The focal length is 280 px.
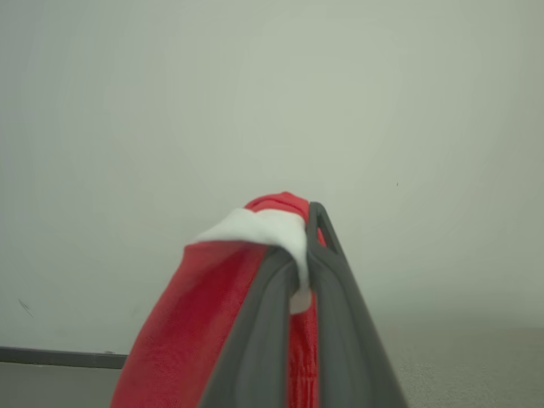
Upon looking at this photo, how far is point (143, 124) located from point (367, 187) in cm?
48.9

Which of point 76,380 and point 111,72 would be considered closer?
point 111,72

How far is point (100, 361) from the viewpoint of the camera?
73.0 cm

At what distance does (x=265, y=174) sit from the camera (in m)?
0.613

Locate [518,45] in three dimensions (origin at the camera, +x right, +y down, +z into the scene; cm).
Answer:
(51.7, -33.4, 54.4)

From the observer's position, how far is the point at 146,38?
1.690 feet

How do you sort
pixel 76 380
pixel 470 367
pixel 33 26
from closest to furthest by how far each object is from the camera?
pixel 470 367 < pixel 33 26 < pixel 76 380

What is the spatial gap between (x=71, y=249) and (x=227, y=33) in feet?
1.859

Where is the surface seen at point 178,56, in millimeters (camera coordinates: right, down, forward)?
(-172, -273, 528)

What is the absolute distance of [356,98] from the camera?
568 millimetres

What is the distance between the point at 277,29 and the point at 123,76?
29.9cm

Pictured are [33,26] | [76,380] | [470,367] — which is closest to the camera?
[470,367]

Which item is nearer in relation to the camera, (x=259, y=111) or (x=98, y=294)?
(x=259, y=111)

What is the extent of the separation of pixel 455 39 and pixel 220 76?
0.476m

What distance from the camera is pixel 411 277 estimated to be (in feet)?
2.393

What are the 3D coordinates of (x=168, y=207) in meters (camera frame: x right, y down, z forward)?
(-0.225, 0.008, 0.630)

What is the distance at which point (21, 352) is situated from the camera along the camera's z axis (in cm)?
72.0

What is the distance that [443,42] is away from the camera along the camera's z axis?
1.766ft

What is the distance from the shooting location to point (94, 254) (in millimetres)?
657

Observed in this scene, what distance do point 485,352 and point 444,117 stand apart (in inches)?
17.92

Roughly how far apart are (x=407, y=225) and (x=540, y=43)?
0.481m

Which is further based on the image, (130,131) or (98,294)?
(98,294)

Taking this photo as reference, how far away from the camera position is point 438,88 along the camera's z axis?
0.565m
